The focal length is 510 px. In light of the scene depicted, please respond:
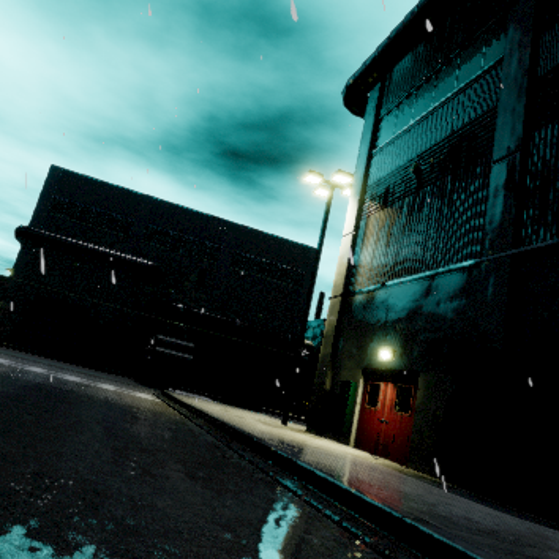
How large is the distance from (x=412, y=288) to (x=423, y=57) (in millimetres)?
8929

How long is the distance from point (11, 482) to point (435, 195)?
1372cm

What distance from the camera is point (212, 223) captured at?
4465 cm

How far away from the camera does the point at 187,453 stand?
7519 millimetres

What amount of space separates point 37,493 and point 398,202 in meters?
15.1

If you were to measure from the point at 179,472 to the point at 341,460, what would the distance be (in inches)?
198

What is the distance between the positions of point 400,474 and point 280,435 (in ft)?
11.3

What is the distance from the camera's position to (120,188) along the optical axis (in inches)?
1663

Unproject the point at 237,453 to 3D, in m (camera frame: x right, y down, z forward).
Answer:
(-0.77, 3.01, 9.00)

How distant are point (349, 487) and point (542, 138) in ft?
30.3

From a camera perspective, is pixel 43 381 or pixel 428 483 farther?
pixel 43 381

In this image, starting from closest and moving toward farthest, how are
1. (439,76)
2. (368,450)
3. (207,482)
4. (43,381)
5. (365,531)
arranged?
1. (365,531)
2. (207,482)
3. (43,381)
4. (368,450)
5. (439,76)

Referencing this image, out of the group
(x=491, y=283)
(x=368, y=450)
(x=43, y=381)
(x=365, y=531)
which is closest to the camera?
(x=365, y=531)

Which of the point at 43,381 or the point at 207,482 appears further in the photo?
the point at 43,381

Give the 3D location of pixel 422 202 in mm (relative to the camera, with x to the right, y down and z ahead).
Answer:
(4249, -2372, 15660)

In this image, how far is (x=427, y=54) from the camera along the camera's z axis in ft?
59.1

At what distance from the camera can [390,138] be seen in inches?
745

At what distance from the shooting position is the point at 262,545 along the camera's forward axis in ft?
12.9

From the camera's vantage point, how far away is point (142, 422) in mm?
10178

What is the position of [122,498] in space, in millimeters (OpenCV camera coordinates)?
(-1297, 1771, 4143)

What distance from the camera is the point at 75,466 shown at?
4.78m

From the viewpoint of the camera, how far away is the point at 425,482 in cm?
1012

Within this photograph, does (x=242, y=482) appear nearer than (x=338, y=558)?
No
